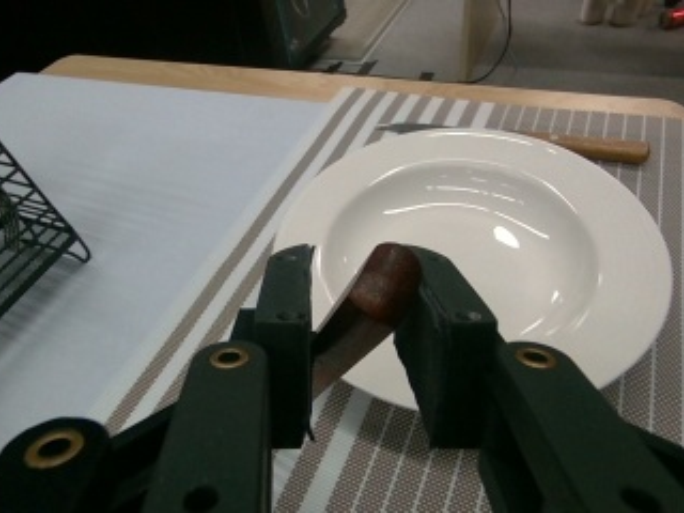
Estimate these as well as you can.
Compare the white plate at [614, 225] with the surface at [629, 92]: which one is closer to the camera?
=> It's the white plate at [614, 225].
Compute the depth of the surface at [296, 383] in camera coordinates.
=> Close to 3.0 inches.
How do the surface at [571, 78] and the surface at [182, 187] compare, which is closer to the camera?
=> The surface at [182, 187] is closest.
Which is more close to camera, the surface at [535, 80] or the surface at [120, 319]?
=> The surface at [120, 319].
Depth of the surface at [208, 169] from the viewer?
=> 16.0 inches, roughly.
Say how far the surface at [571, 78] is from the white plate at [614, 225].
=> Just about 66.8 inches.
